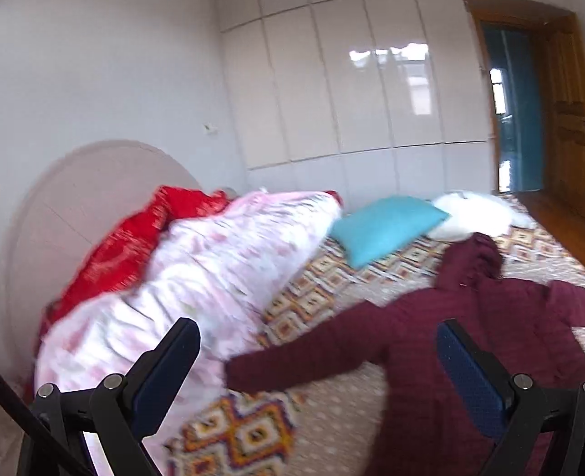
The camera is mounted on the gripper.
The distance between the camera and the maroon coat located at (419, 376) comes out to 48.3 centimetres.
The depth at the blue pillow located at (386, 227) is 97.8 centimetres.
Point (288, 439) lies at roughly 44.8 centimetres from the camera.
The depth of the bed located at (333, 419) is 46.9 centimetres.
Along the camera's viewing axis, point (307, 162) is 226.3 centimetres out.
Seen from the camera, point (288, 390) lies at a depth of 57.2 centimetres.
